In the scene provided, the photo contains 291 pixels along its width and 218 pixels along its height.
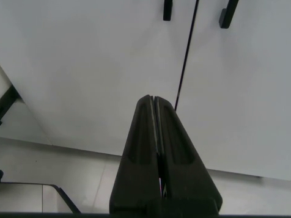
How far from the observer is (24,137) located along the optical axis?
0.647 m

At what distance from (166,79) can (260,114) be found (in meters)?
0.210

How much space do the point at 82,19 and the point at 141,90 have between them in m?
0.167

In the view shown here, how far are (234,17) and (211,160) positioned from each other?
16.90 inches

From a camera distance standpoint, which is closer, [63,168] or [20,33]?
[20,33]

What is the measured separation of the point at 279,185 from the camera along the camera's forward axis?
70.7cm

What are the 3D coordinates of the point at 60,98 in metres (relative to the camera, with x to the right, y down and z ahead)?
(-0.197, -0.026, 0.455)

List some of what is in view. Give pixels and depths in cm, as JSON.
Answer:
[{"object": "floor", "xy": [54, 164], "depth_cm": 72.4}]

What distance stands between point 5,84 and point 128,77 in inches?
11.72

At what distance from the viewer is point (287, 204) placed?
67.3 centimetres

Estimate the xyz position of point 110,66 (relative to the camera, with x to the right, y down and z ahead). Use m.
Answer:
(-0.063, -0.078, 0.362)

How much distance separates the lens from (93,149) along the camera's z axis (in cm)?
65.4

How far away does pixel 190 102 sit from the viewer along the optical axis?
40.9cm

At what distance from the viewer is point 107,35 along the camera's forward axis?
0.311 meters

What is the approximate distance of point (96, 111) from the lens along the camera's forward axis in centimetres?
48.0

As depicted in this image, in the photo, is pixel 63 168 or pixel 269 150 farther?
pixel 63 168

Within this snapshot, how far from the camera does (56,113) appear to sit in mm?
509

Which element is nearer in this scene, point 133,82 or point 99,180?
point 133,82
